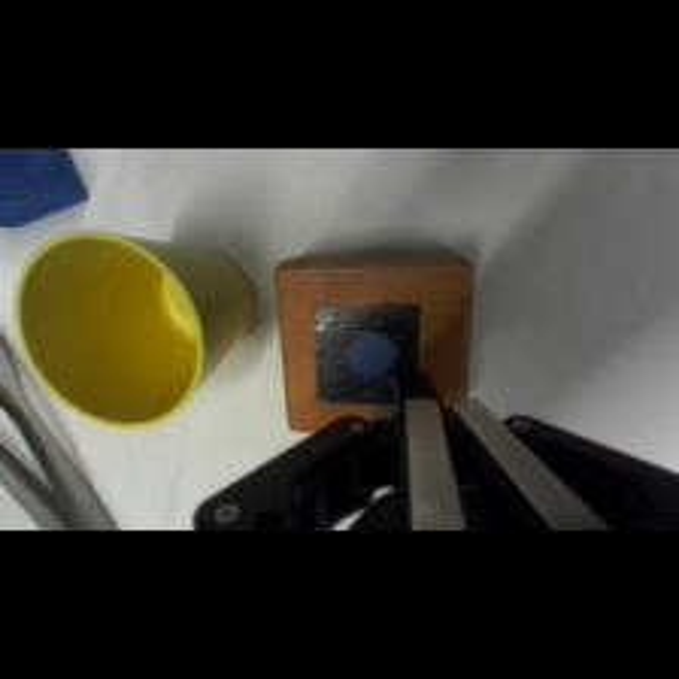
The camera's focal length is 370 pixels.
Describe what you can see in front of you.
Your gripper is reaching toward a squarish brown block that has a dark shiny patch and a blue dot on top. To its left a yellow cup shows its open end, with a blue object in the upper left corner and some curved metal items at the lower left. Everything is on a white surface.
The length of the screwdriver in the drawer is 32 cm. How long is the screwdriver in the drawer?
32 cm
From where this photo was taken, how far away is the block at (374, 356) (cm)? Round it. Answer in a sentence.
From the lens, the block at (374, 356) is about 16 cm away.
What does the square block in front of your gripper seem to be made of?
It seems to be made of wood.
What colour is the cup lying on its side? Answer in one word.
Yellow
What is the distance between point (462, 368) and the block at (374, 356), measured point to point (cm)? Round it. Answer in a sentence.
distance from point (462, 368) to the block at (374, 356) is roughly 4 cm
